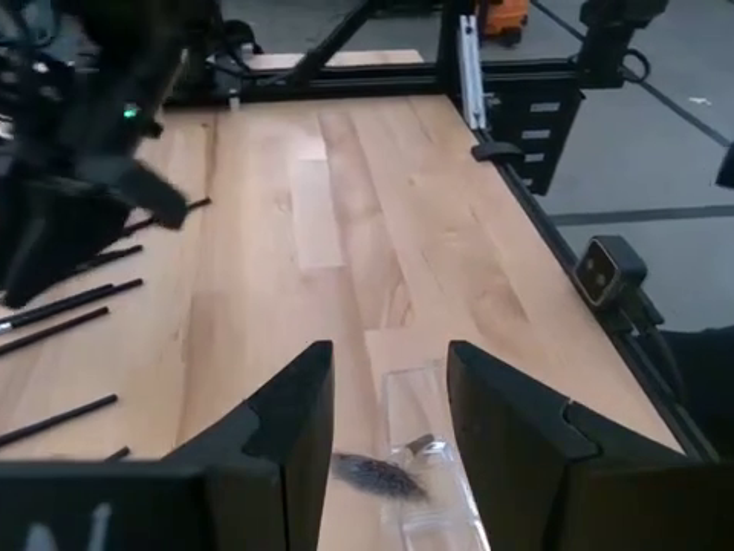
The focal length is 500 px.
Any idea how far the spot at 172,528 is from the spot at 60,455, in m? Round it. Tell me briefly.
Best guess: 0.35 meters.
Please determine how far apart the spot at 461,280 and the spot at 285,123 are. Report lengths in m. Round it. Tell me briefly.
Just about 0.36 meters.
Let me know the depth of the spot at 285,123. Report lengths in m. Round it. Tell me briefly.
0.67 meters.
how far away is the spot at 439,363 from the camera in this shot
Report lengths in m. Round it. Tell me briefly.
It's about 0.39 meters away.
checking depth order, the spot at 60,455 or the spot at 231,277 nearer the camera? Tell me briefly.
Looks like the spot at 60,455.
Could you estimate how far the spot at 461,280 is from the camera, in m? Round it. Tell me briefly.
Estimated at 0.46 meters.
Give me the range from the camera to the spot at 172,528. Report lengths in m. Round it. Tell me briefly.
It's 0.03 meters away.
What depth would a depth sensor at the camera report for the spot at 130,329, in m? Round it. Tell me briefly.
I'd estimate 0.40 meters.
